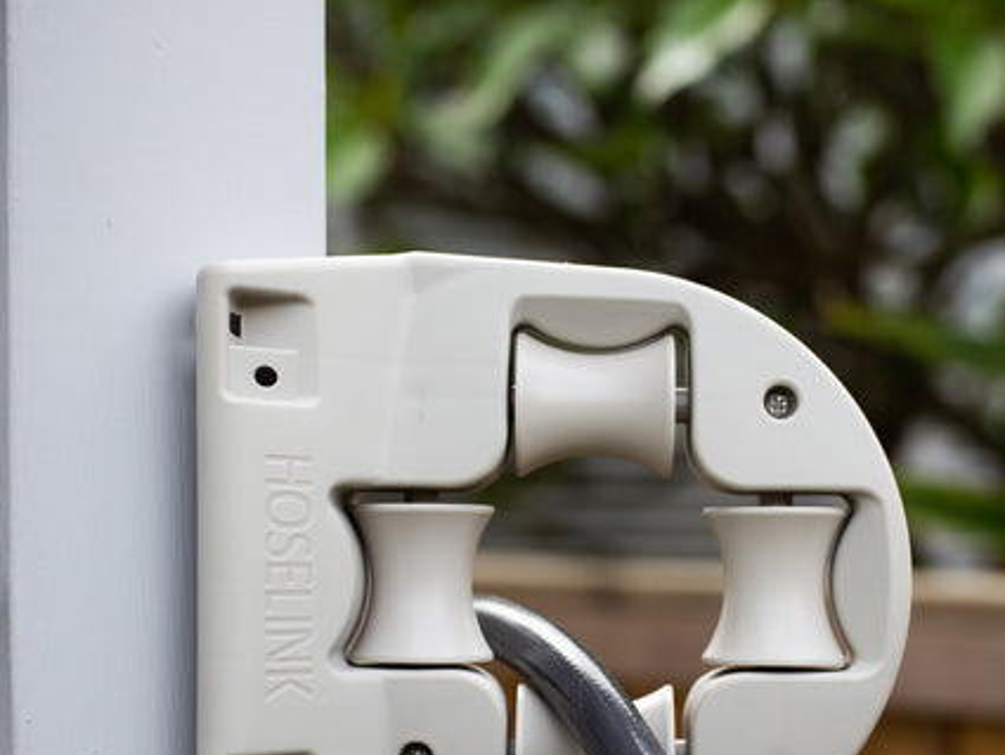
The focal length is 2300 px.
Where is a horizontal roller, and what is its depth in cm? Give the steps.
Pixel: (419, 583)
Edges: (419, 505), (419, 663)
Span in the image = 663 - 505 = 158 px
Real span: about 4.2 cm
Depth = focal length * real span / span in the image = 2300 * 4.2 / 158 = 61.1 cm
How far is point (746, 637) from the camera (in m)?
0.616
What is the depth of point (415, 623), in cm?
60.8
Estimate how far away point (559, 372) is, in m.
0.608
